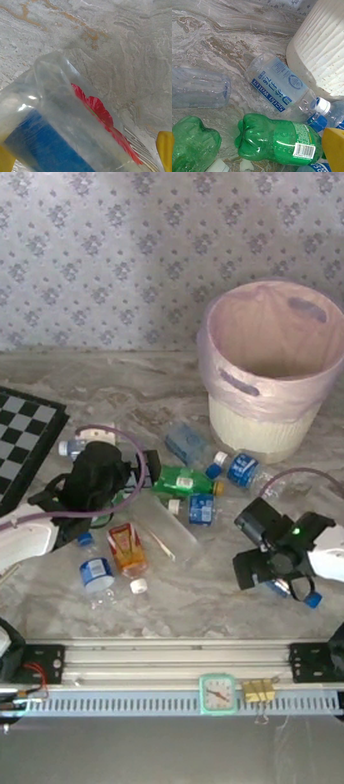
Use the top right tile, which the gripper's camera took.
TCP correction for the green bottle at 279,140: Right 2 inches / down 3 inches
the green bottle at 279,140 depth along approach from fingertips: 3 inches
